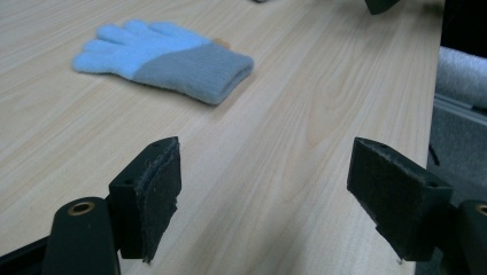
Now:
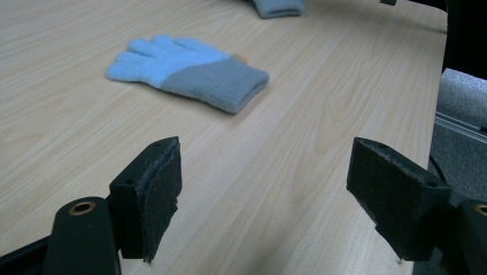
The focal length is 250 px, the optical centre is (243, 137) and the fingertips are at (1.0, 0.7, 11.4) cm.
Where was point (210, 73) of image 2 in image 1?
[188, 61]
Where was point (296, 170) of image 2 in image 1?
[285, 165]
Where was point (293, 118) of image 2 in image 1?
[281, 107]
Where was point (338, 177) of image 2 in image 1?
[331, 171]
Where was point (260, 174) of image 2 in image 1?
[245, 172]
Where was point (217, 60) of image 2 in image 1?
[196, 45]
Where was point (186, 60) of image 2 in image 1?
[162, 46]
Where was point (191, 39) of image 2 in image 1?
[167, 23]
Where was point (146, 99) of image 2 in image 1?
[118, 92]
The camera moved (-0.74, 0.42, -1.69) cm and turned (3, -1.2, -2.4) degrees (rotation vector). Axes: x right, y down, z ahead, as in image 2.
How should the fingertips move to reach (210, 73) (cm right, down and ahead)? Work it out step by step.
Same point in image 1: (188, 61)
Lens distortion: small
Corrected for the turn = (188, 61) rotated by (-3, 1.2, 2.4) degrees = (197, 73)
Shift in x = 197 - 210 = -13 px
Pixels from centre = 197 - 243 = -46 px
Depth = (focal length * move right - pixels from centre * move ahead) / shift = (250 * (-0.74) - (-46) * (-1.69)) / (-13) = (-185 - 77.74) / (-13) = -262.74 / (-13) = 20.2 cm
Right of the camera = (x - centre x) * depth / focal length = (210 - 243) * 20.2 / 250 = -2.7 cm
Down from the camera = (y - centre y) * depth / focal length = (73 - 137) * 20.2 / 250 = -5.2 cm
Offset = (right, down, depth) - fingertips = (-2.7, -5.2, 20.2) - (1.0, 0.7, 11.4) = (-3.7, -5.9, 8.8) cm
Between the fingers? no
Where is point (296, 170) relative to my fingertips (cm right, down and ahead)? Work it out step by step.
Same point in image 1: (285, 165)
Lens distortion: small, but the parallax is too slight for a reliable depth
Depth by eye ≈ 16.4 cm
Right of the camera = (x - centre x) * depth / focal length = (296 - 243) * 16.4 / 250 = 3.5 cm
Down from the camera = (y - centre y) * depth / focal length = (170 - 137) * 16.4 / 250 = 2.2 cm
Offset = (right, down, depth) - fingertips = (3.5, 2.2, 16.4) - (1.0, 0.7, 11.4) = (2.5, 1.5, 5.0) cm
Between the fingers? no
